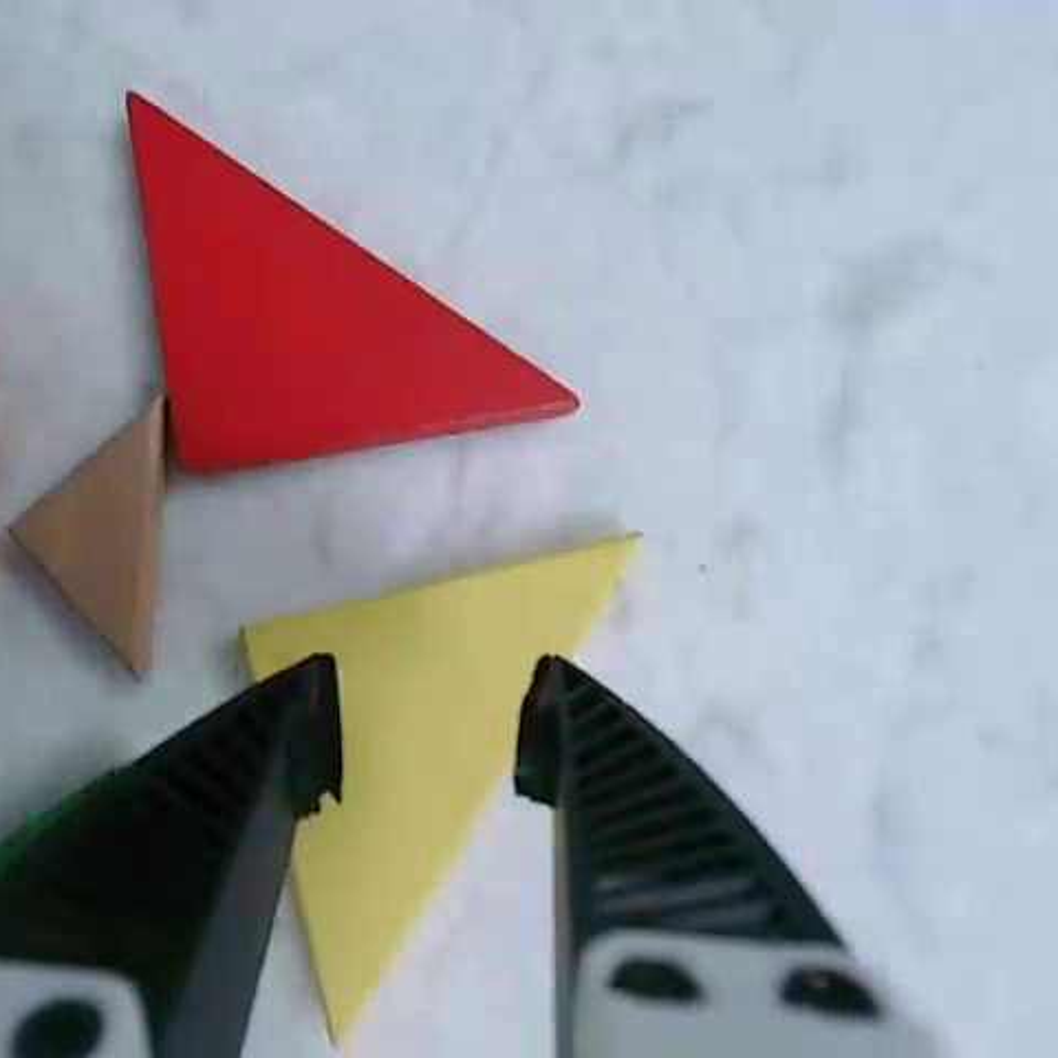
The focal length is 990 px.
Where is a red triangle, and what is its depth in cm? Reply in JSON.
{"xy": [303, 351], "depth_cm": 16.5}
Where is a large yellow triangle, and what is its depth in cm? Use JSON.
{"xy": [435, 660], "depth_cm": 15.7}
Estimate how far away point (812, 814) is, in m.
0.163
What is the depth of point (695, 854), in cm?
9.1
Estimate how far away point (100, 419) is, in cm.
16.7
